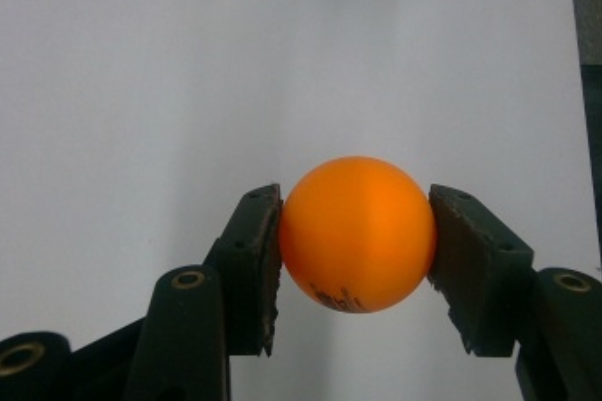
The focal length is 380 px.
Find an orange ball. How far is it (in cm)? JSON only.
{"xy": [356, 230], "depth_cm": 7.5}
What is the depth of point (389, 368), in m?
0.208
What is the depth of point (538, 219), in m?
0.213
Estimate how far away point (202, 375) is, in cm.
4.8
